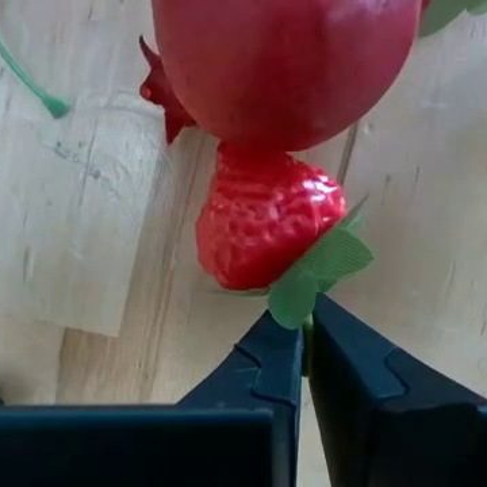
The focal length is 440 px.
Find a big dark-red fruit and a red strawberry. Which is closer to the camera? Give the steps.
Big dark-red fruit: at (279, 61), depth ≈ 6.7 cm
Red strawberry: at (261, 222), depth ≈ 8.7 cm
Depths: 6.7 < 8.7
Closer: big dark-red fruit
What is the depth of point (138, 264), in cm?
10.8
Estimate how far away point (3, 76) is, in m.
0.099
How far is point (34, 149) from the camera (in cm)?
10.2
